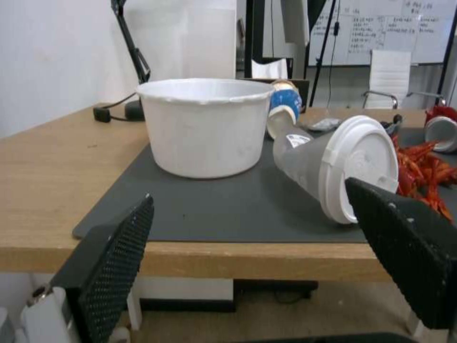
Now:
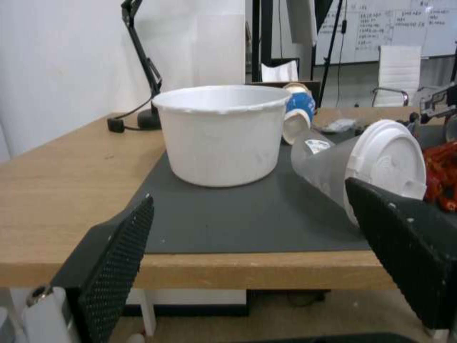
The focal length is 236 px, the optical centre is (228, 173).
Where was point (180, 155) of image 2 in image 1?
[162, 144]
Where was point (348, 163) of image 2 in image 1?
[323, 156]
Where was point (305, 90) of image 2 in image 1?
[292, 87]
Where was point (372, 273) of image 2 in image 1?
[344, 265]
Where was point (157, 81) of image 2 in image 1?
[145, 72]
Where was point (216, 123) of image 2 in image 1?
[197, 113]
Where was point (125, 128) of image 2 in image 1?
[111, 118]
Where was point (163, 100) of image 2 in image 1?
[146, 90]
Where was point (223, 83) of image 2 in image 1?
[213, 77]
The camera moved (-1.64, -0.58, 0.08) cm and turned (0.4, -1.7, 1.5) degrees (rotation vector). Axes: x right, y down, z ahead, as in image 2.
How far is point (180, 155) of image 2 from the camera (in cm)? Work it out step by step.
Match in image 1: (162, 144)
Lens distortion: small, but non-square pixels can throw off triangulation
Estimated depth ≈ 33.6 cm
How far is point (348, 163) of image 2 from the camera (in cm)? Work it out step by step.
Match in image 1: (323, 156)
Lens distortion: small
Corrected for the turn = (323, 156) rotated by (-0.4, 1.7, -1.5) degrees = (331, 155)
Disparity in x = 331 − 348 = -17 px
Pixels from centre = 331 − 228 = 103 px
Depth = (focal length × move right − pixels from centre × move ahead) / disparity = (236 × (-1.64) − 103 × 0.08) / (-17) = (-387.04 − 8.24) / (-17) = -395.28 / (-17) = 23.3 cm
